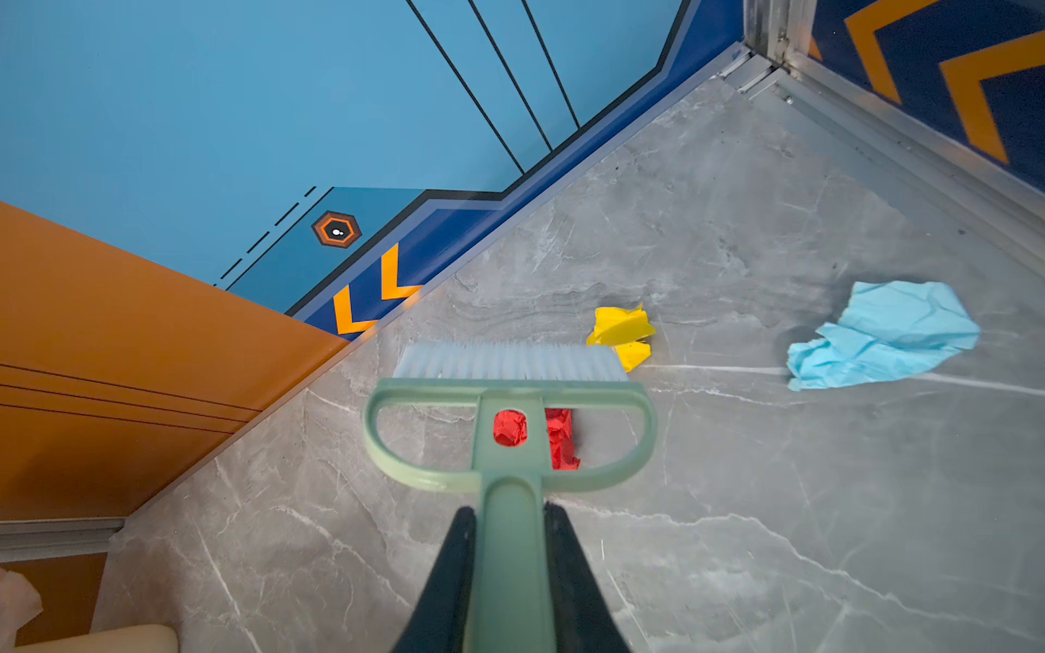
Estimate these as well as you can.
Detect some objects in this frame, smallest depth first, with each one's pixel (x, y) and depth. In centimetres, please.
1. light blue crumpled paper: [893, 330], 21.9 cm
2. yellow crumpled paper: [621, 330], 29.5 cm

